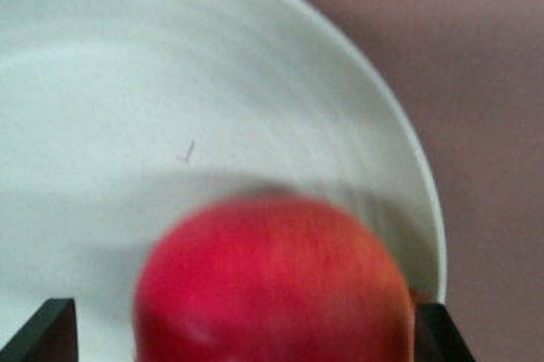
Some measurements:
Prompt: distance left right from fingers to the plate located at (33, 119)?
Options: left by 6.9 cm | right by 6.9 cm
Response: left by 6.9 cm

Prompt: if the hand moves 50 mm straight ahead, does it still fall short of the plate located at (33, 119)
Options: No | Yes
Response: No

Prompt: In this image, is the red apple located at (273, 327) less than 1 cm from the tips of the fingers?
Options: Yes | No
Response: No

